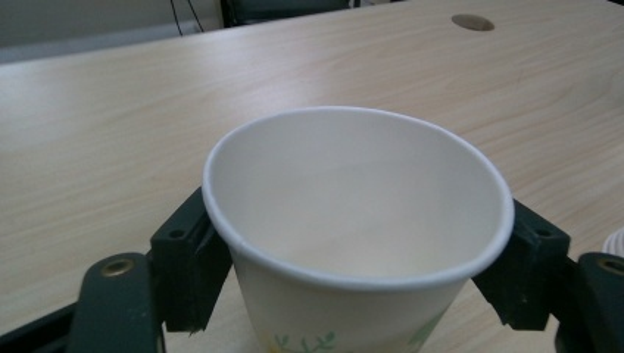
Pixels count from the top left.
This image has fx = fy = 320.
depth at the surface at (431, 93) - 26.0 centimeters
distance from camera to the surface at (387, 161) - 10.4 centimeters
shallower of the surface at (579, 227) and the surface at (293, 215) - the surface at (293, 215)
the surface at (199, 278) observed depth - 6.9 centimeters
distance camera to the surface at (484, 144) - 22.0 centimeters
